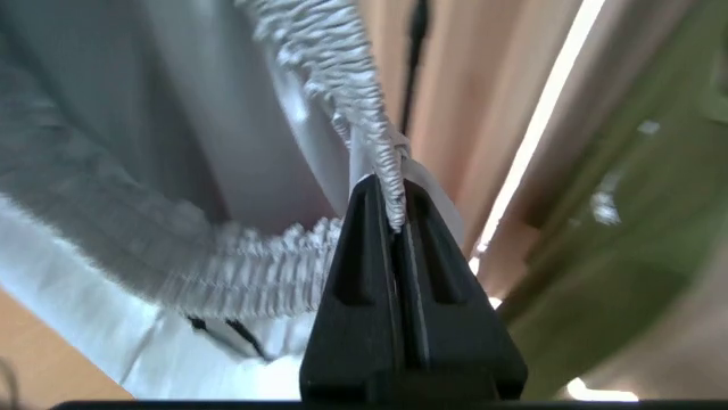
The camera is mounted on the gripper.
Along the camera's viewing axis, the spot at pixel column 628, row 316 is 0.25 m out.
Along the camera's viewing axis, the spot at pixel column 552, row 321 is 0.31 m out.
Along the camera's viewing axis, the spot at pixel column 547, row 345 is 0.32 m out.
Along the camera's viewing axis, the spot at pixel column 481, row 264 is 1.00 m out.
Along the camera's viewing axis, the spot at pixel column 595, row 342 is 0.28 m out.
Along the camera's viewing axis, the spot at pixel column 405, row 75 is 0.65 m out.
